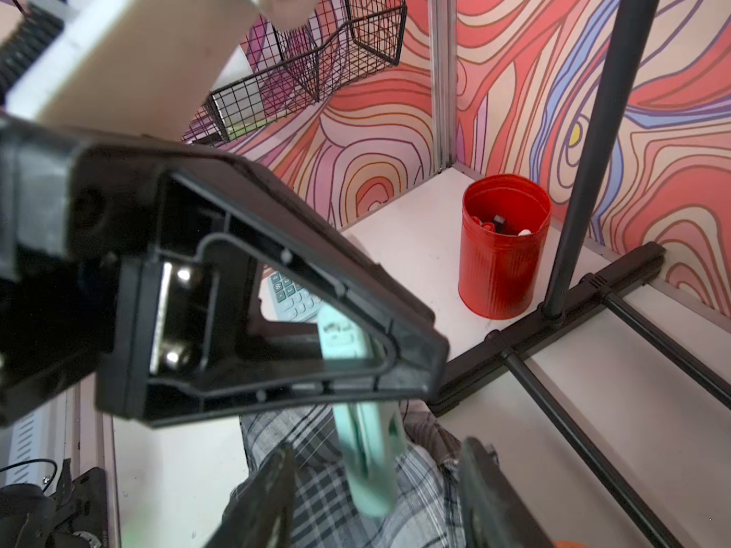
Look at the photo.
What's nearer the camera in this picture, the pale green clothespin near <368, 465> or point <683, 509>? the pale green clothespin near <368, 465>
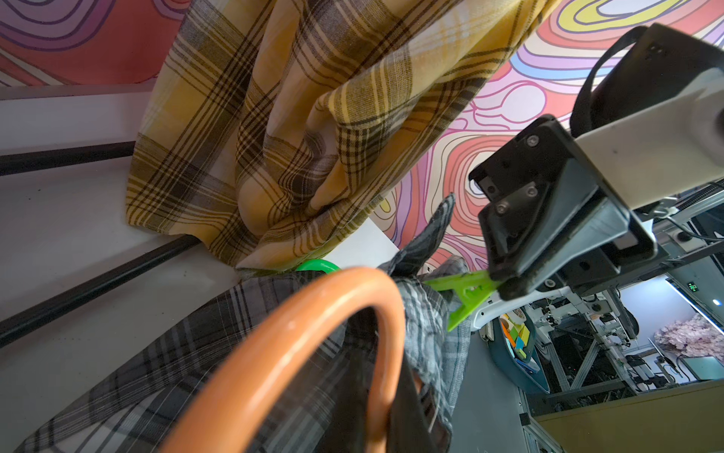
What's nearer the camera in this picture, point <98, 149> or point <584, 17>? point <98, 149>
